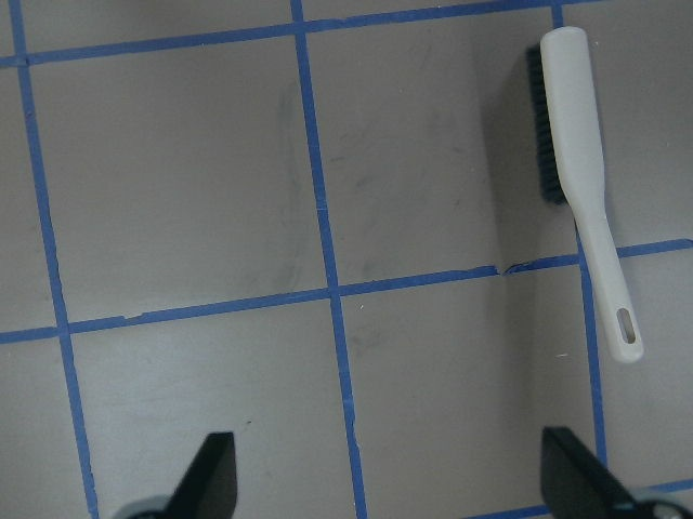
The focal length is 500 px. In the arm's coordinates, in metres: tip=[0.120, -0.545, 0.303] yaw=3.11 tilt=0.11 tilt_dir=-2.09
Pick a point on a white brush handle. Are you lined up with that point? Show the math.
White brush handle: pixel (566, 65)
Going straight down, the gripper lands at: (346, 323)
Offset right in the picture ~ 0.184 m
Offset up in the picture ~ 0.220 m
Picture right, in the arm's axes = (cos(yaw), sin(yaw)) = (cos(3.11), sin(3.11)) = (-1.000, 0.032)
Picture up, in the arm's axes = (-sin(yaw), cos(yaw)) = (-0.032, -1.000)
Move = offset right * picture right + offset up * picture up = 0.184 * (-1.000, 0.032) + 0.220 * (-0.032, -1.000) = (-0.191, -0.214) m
Target = tip + move = (0.120, -0.545) + (-0.191, -0.214) = (-0.071, -0.759) m
Distance to move = sqrt((-0.191)**2 + (-0.214)**2) = 0.287 m
Lined up (within 0.02 m)? 0.287 >= 0.02, so no
